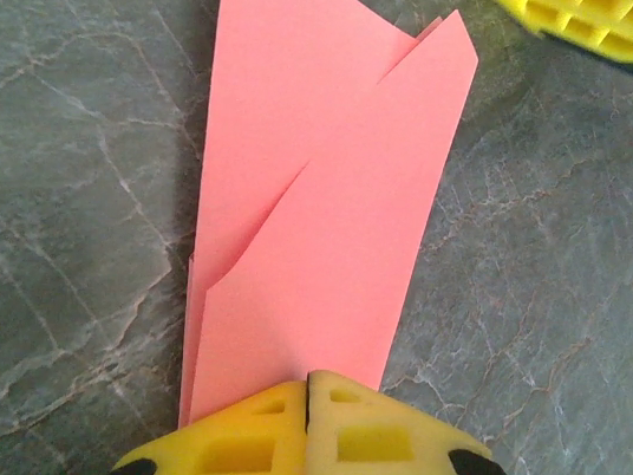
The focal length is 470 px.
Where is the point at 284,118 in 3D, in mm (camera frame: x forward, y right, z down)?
(94, -7, -24)

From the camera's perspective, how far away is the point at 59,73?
0.240 feet

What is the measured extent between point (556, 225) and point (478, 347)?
2.21 inches

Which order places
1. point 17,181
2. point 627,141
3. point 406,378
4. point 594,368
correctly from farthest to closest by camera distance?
point 627,141 → point 594,368 → point 406,378 → point 17,181

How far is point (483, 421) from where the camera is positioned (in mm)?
129

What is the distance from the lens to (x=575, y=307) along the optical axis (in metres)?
0.160

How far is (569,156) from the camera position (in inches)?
6.42

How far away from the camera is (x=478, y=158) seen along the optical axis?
0.437 feet

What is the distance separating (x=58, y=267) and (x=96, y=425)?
0.086 ft

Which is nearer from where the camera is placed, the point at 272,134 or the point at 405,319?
the point at 272,134

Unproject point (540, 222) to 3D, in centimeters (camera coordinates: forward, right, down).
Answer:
(15.0, 7.2, -0.5)

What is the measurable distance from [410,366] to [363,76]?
0.070 meters

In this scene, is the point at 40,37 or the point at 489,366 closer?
the point at 40,37

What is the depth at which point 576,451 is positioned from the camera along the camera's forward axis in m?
0.157

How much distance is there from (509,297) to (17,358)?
12.4 cm

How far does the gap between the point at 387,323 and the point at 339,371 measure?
0.056ft

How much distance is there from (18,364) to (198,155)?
0.146 feet

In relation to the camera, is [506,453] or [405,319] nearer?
[405,319]

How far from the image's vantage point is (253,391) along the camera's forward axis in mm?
90

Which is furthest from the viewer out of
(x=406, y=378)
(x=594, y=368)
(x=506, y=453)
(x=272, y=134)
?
(x=594, y=368)

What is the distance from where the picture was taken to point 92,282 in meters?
0.075

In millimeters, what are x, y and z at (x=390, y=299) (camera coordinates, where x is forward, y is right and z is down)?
(111, 18, 15)

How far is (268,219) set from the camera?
3.62 inches
